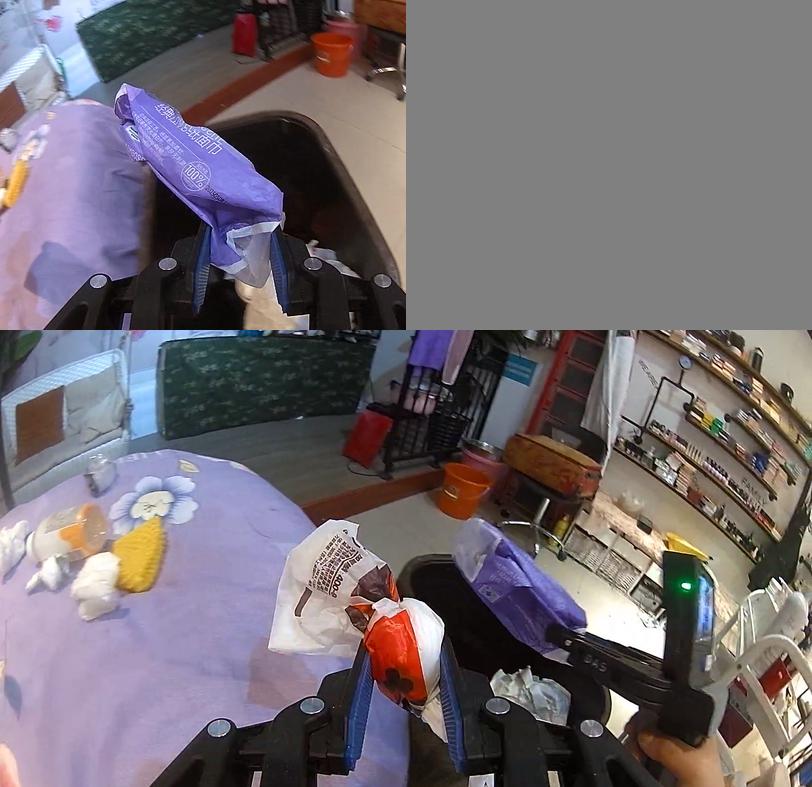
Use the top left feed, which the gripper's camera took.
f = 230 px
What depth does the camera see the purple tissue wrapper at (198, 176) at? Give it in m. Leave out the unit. 0.119
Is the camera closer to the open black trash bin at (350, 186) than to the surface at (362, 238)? no
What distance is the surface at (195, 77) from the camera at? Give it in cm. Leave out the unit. 161.8
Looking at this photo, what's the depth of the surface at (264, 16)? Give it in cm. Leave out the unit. 133.8
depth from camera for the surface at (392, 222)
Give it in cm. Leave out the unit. 65.0
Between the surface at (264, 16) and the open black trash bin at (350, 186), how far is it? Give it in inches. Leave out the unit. 62.0
